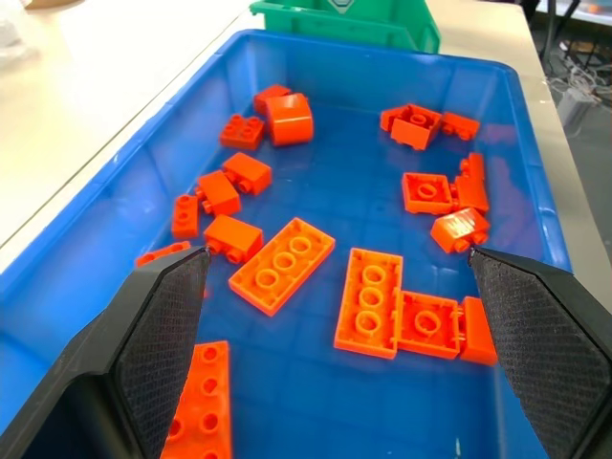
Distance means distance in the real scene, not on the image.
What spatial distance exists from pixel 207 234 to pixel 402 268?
111 millimetres

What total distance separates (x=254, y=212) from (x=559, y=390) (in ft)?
0.660

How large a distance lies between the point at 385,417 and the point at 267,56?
0.947 ft

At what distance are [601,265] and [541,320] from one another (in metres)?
0.217

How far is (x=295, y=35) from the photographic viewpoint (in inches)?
12.28

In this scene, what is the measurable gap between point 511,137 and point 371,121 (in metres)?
0.118

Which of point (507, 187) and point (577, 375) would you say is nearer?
point (577, 375)

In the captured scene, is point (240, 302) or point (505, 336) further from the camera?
point (240, 302)

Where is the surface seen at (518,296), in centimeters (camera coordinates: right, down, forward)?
(4.5, 1.4, 7.9)

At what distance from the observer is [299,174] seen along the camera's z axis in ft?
0.897

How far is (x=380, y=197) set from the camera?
10.26 inches

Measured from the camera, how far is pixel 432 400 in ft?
0.566

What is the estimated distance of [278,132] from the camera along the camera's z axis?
279 mm

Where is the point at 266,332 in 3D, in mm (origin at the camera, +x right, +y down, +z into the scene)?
(-20, 51, 192)

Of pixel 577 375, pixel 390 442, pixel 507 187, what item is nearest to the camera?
pixel 577 375

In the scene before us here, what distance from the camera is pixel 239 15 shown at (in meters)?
0.491

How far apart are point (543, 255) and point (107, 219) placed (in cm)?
20.8

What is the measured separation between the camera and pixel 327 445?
0.524 feet

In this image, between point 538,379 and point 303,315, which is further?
point 303,315

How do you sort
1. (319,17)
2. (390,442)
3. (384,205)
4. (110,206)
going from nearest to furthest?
(390,442), (110,206), (384,205), (319,17)

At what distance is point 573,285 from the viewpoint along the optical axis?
0.071m

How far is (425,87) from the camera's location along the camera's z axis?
0.311m

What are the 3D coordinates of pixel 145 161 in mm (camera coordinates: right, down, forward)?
(-90, -40, 210)
